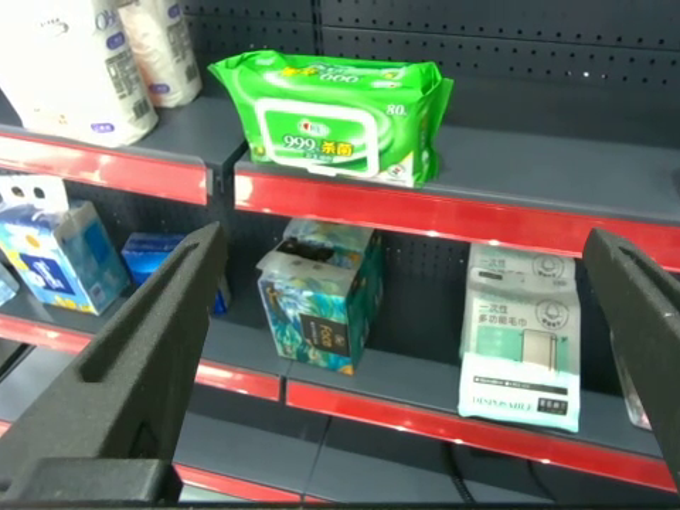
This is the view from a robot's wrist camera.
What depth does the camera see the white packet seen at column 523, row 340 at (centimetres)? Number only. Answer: 68.1
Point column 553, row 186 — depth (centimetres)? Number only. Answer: 43.5
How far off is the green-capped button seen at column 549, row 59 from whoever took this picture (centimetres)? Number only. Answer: Not in view.
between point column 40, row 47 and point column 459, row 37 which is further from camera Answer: point column 459, row 37
